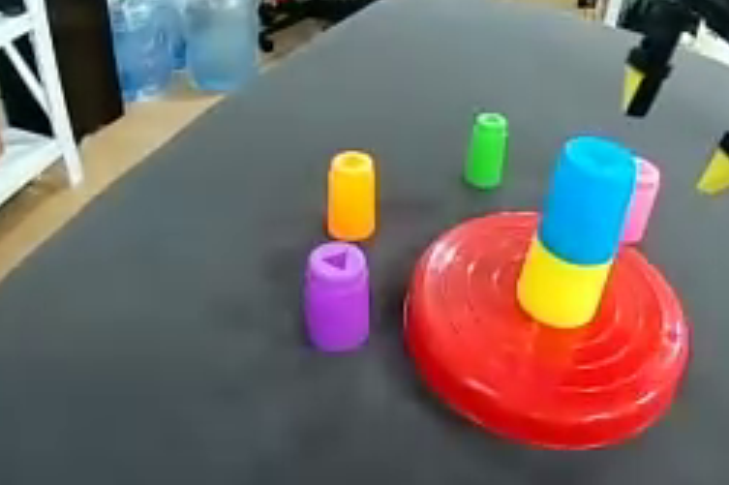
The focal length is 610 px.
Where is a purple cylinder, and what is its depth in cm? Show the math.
Position in the image: (338, 303)
Edge pixels: (336, 242), (336, 349)
Size in the image = 349 - 242 = 107 px
Actual size ~ 5.9 cm
Depth = focal length * actual size / size in the image = 610 * 5.9 / 107 = 33.6 cm
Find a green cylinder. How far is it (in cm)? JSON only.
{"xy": [486, 158], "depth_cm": 44.7}
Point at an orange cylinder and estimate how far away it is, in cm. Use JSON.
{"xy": [349, 172], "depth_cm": 37.4}
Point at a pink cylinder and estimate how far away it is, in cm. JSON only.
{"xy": [654, 178], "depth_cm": 40.7}
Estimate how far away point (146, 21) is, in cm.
169.1
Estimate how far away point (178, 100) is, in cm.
188.1
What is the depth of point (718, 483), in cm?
29.9
